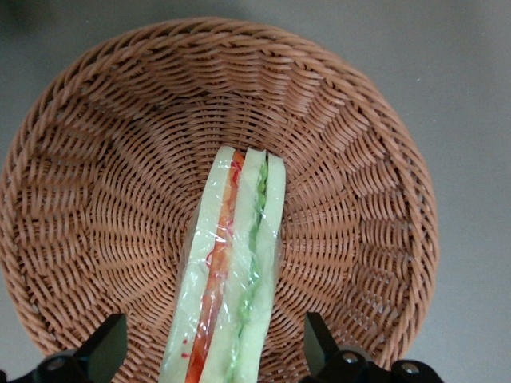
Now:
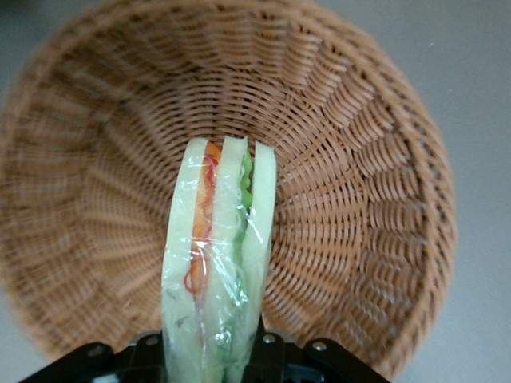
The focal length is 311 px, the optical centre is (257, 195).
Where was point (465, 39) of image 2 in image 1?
[448, 77]
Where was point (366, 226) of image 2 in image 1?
[358, 242]
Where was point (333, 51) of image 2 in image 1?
[333, 88]
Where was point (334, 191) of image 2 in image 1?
[329, 209]
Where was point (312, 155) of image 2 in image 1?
[310, 177]
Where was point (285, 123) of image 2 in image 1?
[286, 146]
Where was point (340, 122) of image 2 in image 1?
[336, 147]
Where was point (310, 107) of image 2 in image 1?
[310, 132]
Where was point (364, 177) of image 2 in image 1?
[357, 197]
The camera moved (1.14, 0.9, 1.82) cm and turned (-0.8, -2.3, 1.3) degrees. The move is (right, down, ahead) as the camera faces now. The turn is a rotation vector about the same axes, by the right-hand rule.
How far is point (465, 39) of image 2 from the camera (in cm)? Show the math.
In image 1: (448, 77)
Lens distortion: small
Without the rotation = (448, 77) rotated by (0.8, 2.3, -1.3) degrees = (464, 64)
Disparity in y = 64 - 39 = 25 px
Pixels from centre = 64 - 195 = -131 px
Depth = (focal length · move down - pixels from centre · move ahead) / disparity = (311 · 0.9 - (-131) · 1.82) / 25 = (279.9 - (-238.42)) / 25 = 518.32 / 25 = 20.7 cm
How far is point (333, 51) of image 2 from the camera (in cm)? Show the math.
In image 1: (333, 88)
Lens distortion: small
Without the rotation = (333, 88) rotated by (0.8, 2.3, -1.3) degrees = (344, 80)
Disparity in y = 80 - 51 = 29 px
Pixels from centre = 80 - 195 = -115 px
Depth = (focal length · move down - pixels from centre · move ahead) / disparity = (311 · 0.9 - (-115) · 1.82) / 29 = (279.9 - (-209.3)) / 29 = 489.2 / 29 = 16.9 cm
